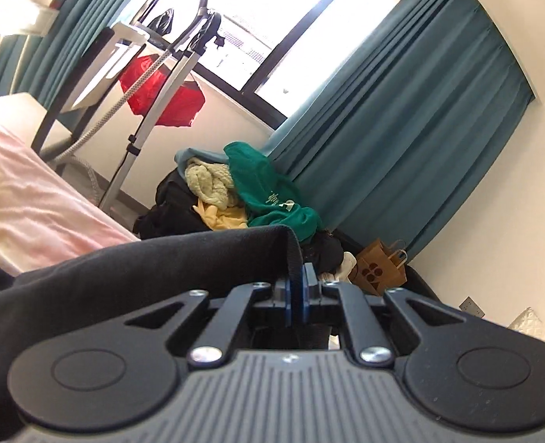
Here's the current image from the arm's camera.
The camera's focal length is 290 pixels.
Find the distance between the surface at (404, 88) and the camera. Answer in a sentence.
Answer:
Looking through the camera, the surface at (404, 88) is about 145 centimetres away.
distance camera the surface at (452, 107)
Answer in a sentence.
Answer:
The distance from the camera to the surface at (452, 107) is 151 centimetres.
how far is it the surface at (450, 233) to the surface at (160, 75)
Answer in a sentence.
Answer:
Measured in 3D, the distance from the surface at (450, 233) to the surface at (160, 75) is 198 centimetres.
Looking at this photo, what's the depth of the surface at (340, 226)? Answer in a sentence.
Answer:
The z-distance from the camera to the surface at (340, 226) is 175 centimetres.
Which is nearer to the camera, would you say: the surface at (450, 233) or the surface at (128, 239)? Answer in a sentence.
Answer:
Depth-wise, of the surface at (450, 233) and the surface at (128, 239), the nearer is the surface at (128, 239).
The surface at (340, 226) from the surface at (128, 239), distance? Answer in a sentence.
Answer:
Between the surface at (340, 226) and the surface at (128, 239), the distance is 146 centimetres.
Q: distance between the surface at (452, 107) and the surface at (404, 88)? Reply in plain English.
Answer:
Straight-line distance, the surface at (452, 107) to the surface at (404, 88): 39 centimetres.
i need the depth for the surface at (160, 75)
Answer in a sentence.
Answer:
The z-distance from the camera to the surface at (160, 75) is 100 centimetres.
